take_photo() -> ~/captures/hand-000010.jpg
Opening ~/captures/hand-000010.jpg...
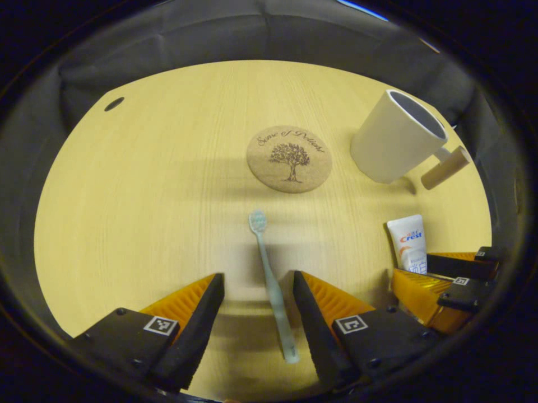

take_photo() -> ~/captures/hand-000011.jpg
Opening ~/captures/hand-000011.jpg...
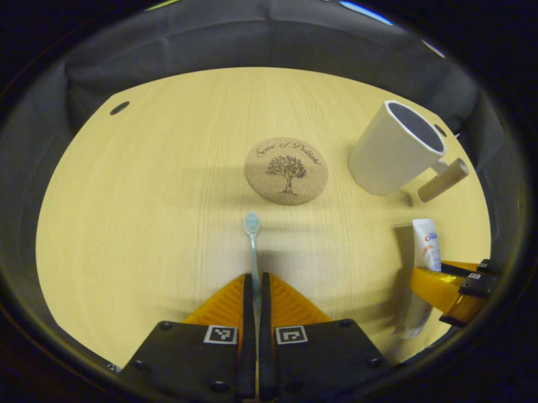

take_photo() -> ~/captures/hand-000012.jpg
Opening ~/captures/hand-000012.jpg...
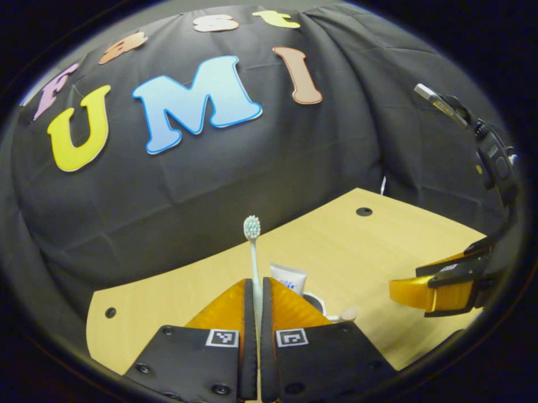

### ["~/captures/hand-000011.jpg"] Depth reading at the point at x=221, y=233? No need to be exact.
0.16 metres, roughly.

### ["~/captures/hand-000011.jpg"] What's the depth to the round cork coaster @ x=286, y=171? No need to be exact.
Roughly 0.19 metres.

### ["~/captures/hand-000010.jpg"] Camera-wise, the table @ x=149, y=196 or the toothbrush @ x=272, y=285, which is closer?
Should be the toothbrush.

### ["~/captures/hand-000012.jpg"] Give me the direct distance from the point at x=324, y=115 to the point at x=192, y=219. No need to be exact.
0.54 metres

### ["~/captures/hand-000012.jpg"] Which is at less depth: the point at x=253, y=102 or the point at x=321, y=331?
It looks like the point at x=321, y=331 is nearer.

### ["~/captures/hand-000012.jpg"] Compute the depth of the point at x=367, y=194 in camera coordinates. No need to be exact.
Maybe 0.63 metres.

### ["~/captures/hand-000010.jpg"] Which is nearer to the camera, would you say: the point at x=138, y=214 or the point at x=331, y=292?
It's the point at x=331, y=292.

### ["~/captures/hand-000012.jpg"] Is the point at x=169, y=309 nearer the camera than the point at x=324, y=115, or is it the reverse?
The point at x=169, y=309.

